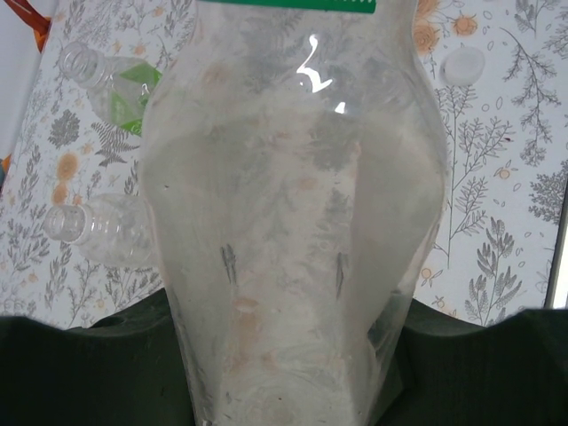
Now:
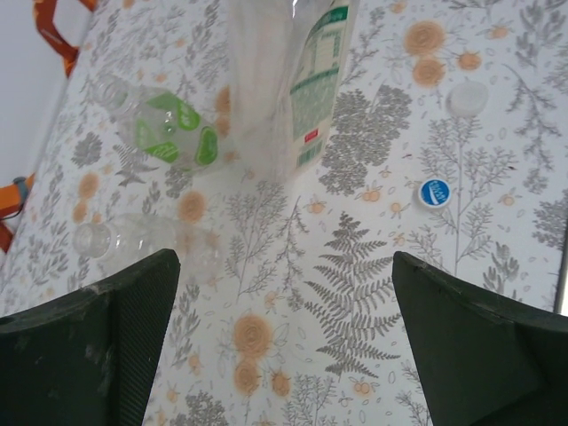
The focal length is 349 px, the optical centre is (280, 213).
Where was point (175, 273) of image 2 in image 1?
on the gripper
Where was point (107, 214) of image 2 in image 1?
[88, 196]
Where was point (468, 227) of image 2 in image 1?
[462, 202]
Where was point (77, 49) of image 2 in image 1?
[49, 20]
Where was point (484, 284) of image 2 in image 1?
[478, 261]
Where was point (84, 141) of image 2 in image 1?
[61, 119]
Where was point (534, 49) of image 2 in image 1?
[534, 11]
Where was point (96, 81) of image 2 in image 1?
[70, 54]
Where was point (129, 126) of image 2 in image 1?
[103, 100]
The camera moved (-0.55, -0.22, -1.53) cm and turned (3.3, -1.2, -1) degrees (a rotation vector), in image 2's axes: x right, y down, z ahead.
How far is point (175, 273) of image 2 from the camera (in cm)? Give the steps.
In image 1: it moves with the camera, so can't triangulate
Depth ≈ 14.7 cm
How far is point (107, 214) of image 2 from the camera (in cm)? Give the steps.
In image 1: (88, 196)
Lens distortion: small
Without the rotation = (88, 196) rotated by (-3.3, 1.2, 1) degrees = (98, 213)
Shift in x = 98 - 107 = -9 px, too small to triangulate
Depth ≈ 48.8 cm
